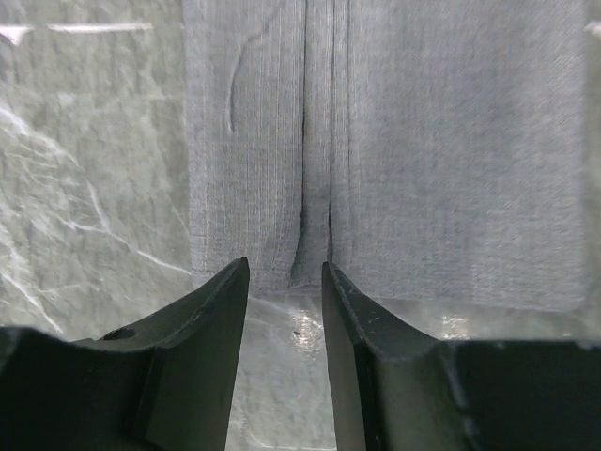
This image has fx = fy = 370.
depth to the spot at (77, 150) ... 0.206 m
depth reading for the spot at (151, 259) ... 0.205 m
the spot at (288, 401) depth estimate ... 0.201 m
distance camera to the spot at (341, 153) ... 0.180 m
